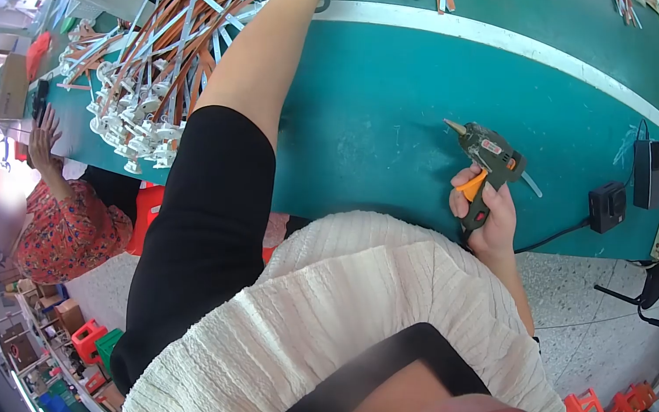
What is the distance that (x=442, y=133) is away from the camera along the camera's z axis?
1.099 ft

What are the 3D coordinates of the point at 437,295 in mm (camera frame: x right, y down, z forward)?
(96, 83, 222)

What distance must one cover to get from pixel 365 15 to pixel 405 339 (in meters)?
0.406

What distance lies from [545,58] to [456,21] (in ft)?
0.521

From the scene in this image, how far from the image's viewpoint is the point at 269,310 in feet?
0.464

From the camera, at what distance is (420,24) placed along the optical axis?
30.5cm

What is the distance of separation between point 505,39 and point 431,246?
32.8cm

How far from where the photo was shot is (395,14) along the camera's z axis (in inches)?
12.12

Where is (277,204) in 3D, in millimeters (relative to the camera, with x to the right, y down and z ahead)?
(-85, -2, 430)

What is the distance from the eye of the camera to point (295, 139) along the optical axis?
1.282 feet

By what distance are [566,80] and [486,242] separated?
0.306 meters

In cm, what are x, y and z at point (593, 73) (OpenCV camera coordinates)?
(44.5, -21.7, 24.2)

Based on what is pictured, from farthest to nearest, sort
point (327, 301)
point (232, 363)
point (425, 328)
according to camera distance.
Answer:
point (425, 328) → point (327, 301) → point (232, 363)

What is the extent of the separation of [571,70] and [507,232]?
0.305 meters

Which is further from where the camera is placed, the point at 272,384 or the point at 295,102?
the point at 295,102

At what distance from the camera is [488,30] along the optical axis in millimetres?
282

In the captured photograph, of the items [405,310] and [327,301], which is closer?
[327,301]

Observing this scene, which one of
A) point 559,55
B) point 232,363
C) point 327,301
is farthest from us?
point 559,55

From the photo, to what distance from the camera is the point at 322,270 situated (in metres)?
0.184

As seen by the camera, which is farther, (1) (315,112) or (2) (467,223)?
(1) (315,112)

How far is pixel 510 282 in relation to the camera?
0.295m

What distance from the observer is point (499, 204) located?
0.262m

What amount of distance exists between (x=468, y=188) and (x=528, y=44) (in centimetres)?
26.7
